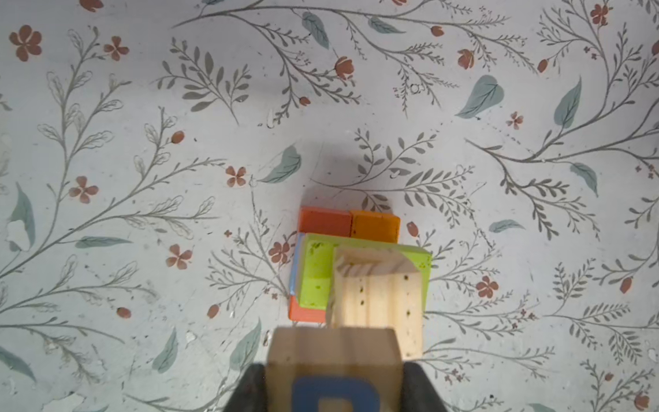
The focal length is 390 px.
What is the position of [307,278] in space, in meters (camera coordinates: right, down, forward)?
(-0.010, 0.029, 0.181)

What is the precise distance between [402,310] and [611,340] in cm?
22.1

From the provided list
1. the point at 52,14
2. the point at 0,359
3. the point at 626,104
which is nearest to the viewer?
the point at 52,14

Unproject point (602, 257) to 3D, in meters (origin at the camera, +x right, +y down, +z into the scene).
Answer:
(0.186, 0.032, 0.266)

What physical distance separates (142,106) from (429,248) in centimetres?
18.8

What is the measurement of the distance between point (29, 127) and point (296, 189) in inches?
5.84

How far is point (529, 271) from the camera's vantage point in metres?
0.26

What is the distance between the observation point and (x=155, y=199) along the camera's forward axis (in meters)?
0.23

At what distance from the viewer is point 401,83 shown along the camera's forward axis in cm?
23.3

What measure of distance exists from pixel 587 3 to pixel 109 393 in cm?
37.1

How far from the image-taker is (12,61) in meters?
0.21

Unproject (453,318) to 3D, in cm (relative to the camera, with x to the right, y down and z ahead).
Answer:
(8.0, 6.6, 25.9)

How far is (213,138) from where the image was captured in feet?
0.74

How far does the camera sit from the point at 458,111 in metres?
0.24

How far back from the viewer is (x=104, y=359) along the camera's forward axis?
237mm

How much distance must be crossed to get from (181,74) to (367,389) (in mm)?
191

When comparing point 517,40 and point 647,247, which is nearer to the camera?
point 517,40

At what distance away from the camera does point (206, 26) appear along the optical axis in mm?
215

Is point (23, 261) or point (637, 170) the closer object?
point (23, 261)

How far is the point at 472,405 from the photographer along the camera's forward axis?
269 millimetres

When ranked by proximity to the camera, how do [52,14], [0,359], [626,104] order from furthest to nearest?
[626,104] > [0,359] > [52,14]

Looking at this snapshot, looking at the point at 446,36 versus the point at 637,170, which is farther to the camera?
the point at 637,170

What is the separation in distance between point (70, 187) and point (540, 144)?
0.934 ft
